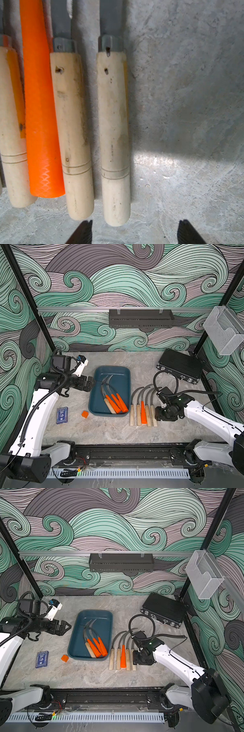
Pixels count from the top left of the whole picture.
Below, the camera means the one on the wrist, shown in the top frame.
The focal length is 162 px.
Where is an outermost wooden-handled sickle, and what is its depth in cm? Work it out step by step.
Pixel: (114, 134)
Edge pixels: (98, 110), (128, 110)
Size in the image = 128 - 98 = 30 px
Physical size ≈ 2.1 cm
Depth = focal length · physical size / size in the image = 162 · 2.1 / 30 = 11.3 cm
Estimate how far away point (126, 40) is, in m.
0.115
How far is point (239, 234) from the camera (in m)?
0.149
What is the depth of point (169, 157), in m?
0.137
